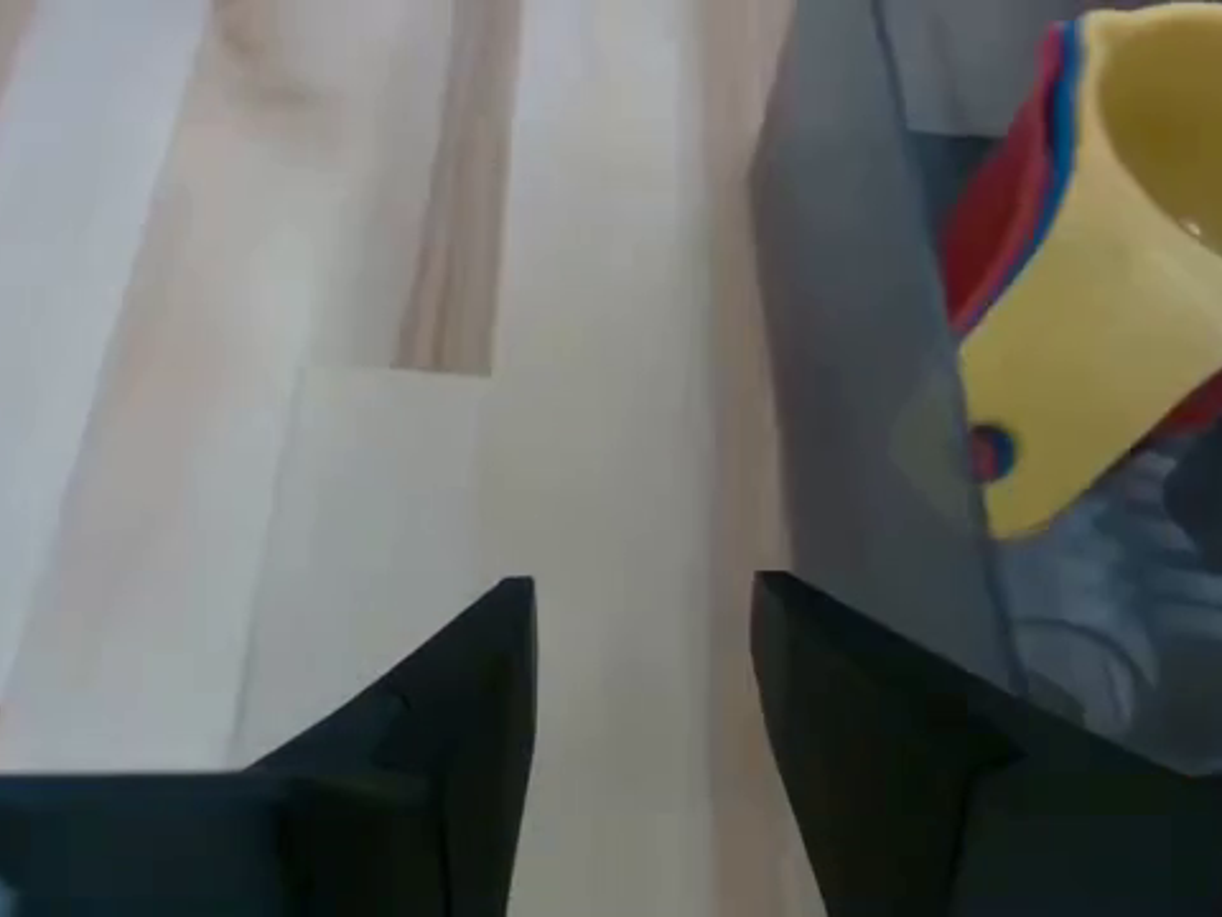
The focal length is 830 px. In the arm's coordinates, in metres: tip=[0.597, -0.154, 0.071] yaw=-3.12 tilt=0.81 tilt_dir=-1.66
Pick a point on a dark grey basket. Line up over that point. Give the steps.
Dark grey basket: at (846, 383)
Where the gripper would land: (583, 699)
Gap right in the picture ≈ 0.050 m
Gap up in the picture ≈ 0.057 m
Picture right, in the arm's axes = (cos(yaw), sin(yaw)) = (cos(-3.12), sin(-3.12)) = (-1.000, -0.022)
Picture up, in the arm's axes = (-sin(yaw), cos(yaw)) = (0.022, -1.000)
Move = gap right × picture right + gap up × picture up = 0.050 × (-1.000, -0.022) + 0.057 × (0.022, -1.000) = (-0.049, -0.058) m
Target = tip + move = (0.597, -0.154) + (-0.049, -0.058) = (0.548, -0.212) m
Length of the move = √((-0.049)² + (-0.058)²) = 0.076 m
Already lined up (within 0.02 m)? 0.076 ≥ 0.02, so no
